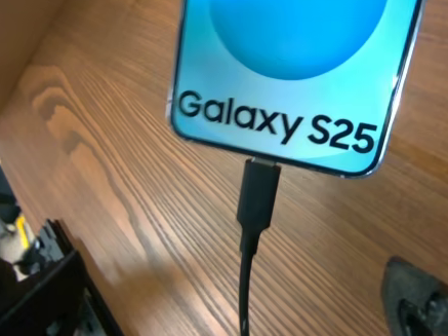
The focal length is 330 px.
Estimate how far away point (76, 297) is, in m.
0.09
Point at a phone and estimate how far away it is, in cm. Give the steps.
Location: (299, 32)
Edge pixels: (179, 42), (405, 74)
Span in pixels = √((405 − 179)² + (74 − 42)²) = 228 px
Physical span ≈ 6.7 cm
Depth = focal length × physical span / span in pixels = 330 × 6.7 / 228 = 9.7 cm
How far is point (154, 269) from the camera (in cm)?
40.5
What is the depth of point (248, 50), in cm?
10.0
